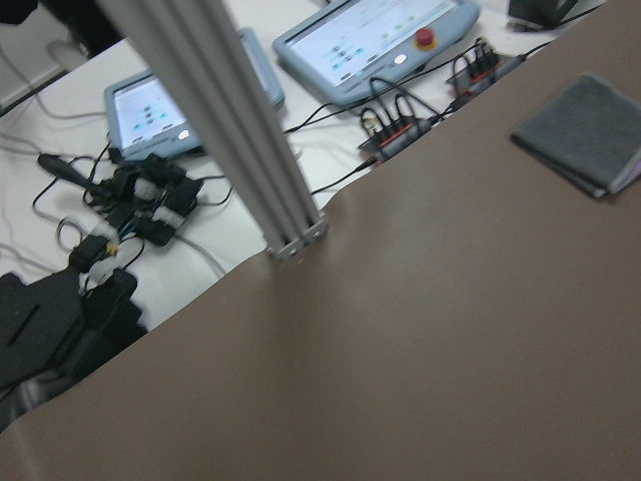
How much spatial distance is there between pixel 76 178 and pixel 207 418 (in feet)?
1.525

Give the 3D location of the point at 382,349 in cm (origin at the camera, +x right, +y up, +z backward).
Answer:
(5.8, -10.1, -44.5)

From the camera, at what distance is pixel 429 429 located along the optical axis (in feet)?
1.322

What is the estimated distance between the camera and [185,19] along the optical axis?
0.294 meters

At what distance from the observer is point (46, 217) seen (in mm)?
759

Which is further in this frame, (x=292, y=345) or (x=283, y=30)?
(x=283, y=30)

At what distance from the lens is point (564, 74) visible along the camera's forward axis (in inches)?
22.11

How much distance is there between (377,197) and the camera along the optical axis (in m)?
0.530

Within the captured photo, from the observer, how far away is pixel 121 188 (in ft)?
2.250

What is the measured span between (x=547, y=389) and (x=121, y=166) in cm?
64.6

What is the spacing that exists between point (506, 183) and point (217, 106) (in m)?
0.322

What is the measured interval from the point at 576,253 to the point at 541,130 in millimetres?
146

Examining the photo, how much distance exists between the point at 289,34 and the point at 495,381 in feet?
2.219

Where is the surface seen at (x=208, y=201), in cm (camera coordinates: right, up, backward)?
(-17.5, 6.4, -72.7)

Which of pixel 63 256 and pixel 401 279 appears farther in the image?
pixel 63 256

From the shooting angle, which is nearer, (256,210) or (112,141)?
(256,210)

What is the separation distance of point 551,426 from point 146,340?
0.400m

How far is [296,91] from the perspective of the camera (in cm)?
77.5

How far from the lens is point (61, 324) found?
515mm

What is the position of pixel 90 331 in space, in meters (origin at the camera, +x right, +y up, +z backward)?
(-0.260, -0.099, -0.524)

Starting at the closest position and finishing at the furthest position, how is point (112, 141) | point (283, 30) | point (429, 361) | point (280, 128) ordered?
point (280, 128)
point (429, 361)
point (112, 141)
point (283, 30)

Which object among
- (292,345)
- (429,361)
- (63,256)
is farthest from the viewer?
(63,256)

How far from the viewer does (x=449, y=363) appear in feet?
1.398
